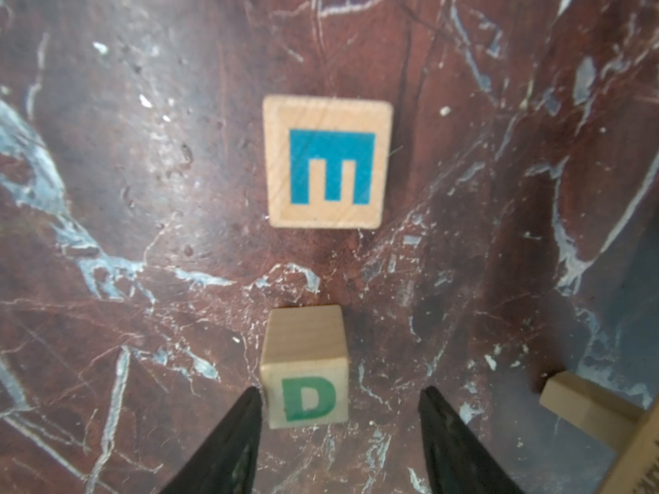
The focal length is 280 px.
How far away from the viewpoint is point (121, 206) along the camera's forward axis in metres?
0.098

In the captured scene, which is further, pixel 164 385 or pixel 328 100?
pixel 164 385

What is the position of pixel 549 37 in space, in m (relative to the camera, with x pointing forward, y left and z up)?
(0.083, -0.069, 0.061)

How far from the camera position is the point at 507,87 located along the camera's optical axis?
0.291ft

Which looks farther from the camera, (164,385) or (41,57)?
(164,385)

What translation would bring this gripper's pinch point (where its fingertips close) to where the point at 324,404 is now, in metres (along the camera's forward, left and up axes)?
(0.004, 0.006, -0.003)

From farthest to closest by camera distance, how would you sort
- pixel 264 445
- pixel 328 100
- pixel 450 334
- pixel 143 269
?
pixel 264 445, pixel 450 334, pixel 143 269, pixel 328 100

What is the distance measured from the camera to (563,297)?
0.126 metres

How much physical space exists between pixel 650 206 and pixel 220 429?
0.579 ft

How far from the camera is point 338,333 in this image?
10.4cm

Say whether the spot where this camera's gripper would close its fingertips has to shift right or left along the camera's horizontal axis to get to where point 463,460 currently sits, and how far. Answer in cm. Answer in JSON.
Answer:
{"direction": "right", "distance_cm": 2.7}

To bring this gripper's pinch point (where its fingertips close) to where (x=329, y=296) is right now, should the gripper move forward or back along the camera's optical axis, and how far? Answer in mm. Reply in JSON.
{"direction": "forward", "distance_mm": 22}

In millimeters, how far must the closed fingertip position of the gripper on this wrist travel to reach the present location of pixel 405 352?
50

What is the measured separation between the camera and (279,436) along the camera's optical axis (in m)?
0.153

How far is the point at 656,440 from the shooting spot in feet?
0.293

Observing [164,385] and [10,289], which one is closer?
[10,289]

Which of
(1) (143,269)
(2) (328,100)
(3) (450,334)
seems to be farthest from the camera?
(3) (450,334)

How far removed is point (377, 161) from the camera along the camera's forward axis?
6.7 cm

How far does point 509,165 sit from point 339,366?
91mm

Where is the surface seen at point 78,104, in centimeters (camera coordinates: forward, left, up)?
(8.5, 7.4, 3.9)

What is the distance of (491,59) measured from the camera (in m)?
0.085

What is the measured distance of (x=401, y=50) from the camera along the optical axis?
8.3cm

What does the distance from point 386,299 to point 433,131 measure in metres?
0.065

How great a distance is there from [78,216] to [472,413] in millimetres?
202

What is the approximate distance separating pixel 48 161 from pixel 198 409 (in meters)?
0.114

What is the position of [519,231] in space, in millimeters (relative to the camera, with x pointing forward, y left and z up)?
(111, -78, 6)

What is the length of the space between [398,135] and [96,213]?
10.6 centimetres
